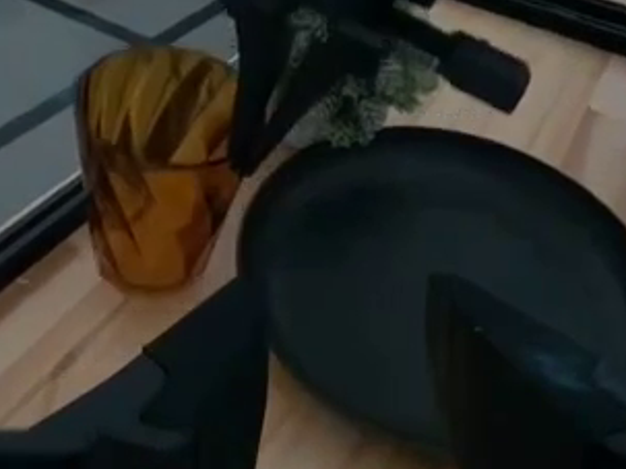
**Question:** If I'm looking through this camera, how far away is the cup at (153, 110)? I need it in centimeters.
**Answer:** 31.8 centimeters.

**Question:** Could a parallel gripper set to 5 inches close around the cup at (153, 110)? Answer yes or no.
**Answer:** Yes.

